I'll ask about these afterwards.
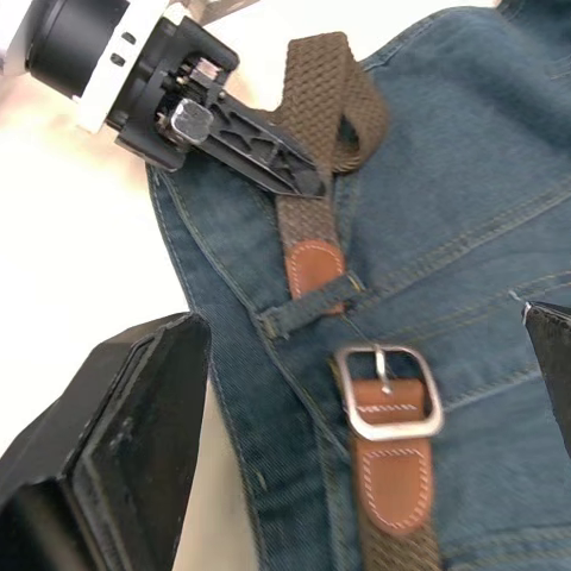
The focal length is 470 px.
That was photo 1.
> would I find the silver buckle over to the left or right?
Right
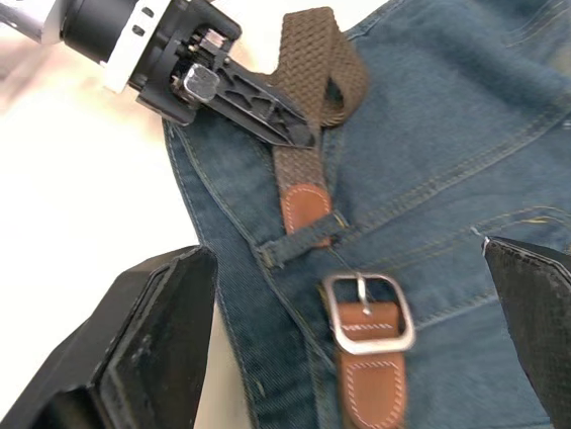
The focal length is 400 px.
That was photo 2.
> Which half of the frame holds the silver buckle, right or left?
Right
